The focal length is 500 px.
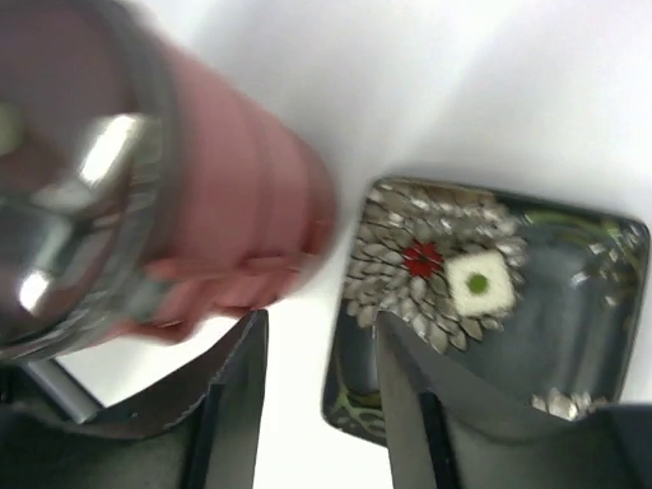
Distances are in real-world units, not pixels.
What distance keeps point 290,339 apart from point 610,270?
0.23m

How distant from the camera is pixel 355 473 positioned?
0.38 m

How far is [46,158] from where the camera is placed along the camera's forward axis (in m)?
0.17

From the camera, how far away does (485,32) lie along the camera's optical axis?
364 millimetres

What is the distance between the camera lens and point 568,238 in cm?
32.9

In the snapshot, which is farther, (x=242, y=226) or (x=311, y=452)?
(x=311, y=452)

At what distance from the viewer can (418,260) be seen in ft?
1.20

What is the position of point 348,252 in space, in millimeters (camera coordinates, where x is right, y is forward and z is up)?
(17, 389, -7)

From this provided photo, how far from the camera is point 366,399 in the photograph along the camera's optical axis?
367 millimetres

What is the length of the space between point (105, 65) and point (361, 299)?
250 millimetres

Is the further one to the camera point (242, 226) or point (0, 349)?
point (242, 226)

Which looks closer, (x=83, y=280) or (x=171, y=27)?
(x=83, y=280)

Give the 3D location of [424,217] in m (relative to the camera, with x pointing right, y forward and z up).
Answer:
(0.071, 0.360, 0.020)

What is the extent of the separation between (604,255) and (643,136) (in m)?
0.09

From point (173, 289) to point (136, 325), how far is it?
18 mm

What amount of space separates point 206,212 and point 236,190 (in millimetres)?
24

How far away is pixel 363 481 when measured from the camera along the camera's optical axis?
38.1 cm

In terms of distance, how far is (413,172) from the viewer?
14.82 inches

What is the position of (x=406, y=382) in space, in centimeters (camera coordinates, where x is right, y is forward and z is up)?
(1.5, 9.1, -2.5)

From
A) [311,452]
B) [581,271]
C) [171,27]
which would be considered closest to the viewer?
[581,271]

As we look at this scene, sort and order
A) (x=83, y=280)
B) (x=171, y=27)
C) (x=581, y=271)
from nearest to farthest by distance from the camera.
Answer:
(x=83, y=280), (x=581, y=271), (x=171, y=27)

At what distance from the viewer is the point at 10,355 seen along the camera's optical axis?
173 mm

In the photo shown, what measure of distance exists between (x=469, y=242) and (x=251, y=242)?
0.619ft
